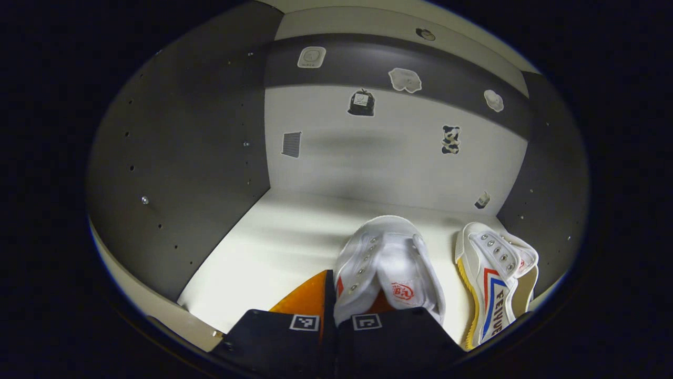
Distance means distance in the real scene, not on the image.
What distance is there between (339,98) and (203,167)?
8.02 inches

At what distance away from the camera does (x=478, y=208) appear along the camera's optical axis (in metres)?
0.27

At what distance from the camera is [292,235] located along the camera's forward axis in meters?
0.22

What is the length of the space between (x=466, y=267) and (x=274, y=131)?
0.36 m

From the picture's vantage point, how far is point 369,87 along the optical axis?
188 mm

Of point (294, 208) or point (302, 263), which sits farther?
point (294, 208)

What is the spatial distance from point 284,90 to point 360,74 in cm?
11.7

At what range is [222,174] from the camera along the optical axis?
17.3 centimetres

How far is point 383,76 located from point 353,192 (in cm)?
22.8

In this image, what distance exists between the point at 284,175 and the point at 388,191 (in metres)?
0.20

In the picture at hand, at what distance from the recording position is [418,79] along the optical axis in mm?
163

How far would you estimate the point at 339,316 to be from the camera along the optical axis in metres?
0.07

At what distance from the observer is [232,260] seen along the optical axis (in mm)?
161

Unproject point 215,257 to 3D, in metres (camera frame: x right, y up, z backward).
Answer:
(-0.151, -0.092, -0.157)

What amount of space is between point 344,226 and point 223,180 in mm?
182

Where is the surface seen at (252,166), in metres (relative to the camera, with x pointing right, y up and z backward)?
(-0.132, 0.048, -0.241)

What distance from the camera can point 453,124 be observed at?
0.19 meters

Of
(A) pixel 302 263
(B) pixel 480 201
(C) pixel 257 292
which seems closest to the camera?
(C) pixel 257 292

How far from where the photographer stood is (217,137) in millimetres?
150

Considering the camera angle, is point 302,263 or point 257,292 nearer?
point 257,292

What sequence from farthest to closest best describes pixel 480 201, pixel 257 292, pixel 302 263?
pixel 480 201 → pixel 302 263 → pixel 257 292

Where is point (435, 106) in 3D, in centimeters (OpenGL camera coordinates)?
(14.6, 14.4, -18.3)

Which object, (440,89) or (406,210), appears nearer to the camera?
(440,89)
